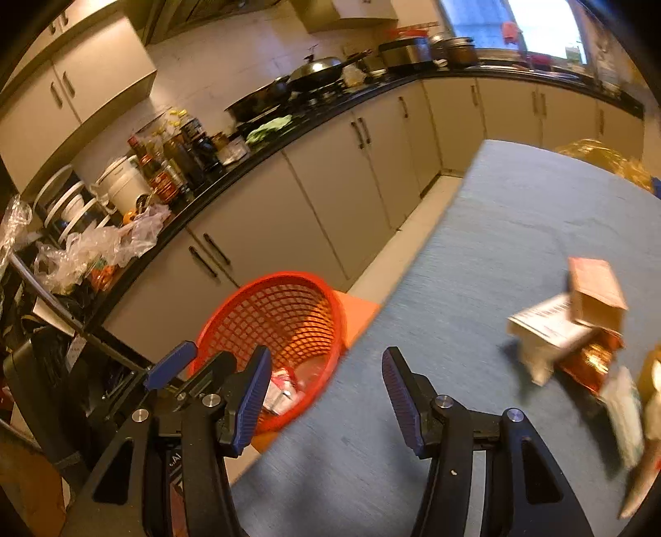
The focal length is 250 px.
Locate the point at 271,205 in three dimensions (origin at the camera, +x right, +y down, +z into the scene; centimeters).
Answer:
(-17.6, -25.8, 78.0)

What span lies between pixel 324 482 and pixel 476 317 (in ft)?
0.607

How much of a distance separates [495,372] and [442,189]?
1628mm

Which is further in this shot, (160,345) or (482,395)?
(160,345)

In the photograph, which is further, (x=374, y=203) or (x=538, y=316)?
(x=374, y=203)

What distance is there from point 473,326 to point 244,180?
71.1cm

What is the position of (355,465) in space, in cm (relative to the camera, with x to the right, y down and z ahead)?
(2.2, 13.5, 15.3)

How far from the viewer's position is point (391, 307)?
0.763ft

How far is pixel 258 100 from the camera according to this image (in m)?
0.764

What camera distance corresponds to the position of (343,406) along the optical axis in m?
0.188

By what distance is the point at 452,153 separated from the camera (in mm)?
1387

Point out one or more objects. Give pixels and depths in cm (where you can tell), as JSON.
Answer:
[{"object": "white carton", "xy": [545, 330]}, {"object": "basket", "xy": [231, 314], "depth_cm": 33.6}, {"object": "shiny orange foil packet", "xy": [586, 364]}, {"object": "small cardboard box", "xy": [595, 289]}]

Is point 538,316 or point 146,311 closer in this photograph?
point 538,316

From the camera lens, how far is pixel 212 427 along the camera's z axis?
62mm

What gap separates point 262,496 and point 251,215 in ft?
2.408

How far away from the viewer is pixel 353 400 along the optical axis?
18.9 centimetres

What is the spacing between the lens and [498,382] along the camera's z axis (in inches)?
5.90

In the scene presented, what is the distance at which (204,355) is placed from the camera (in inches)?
11.71
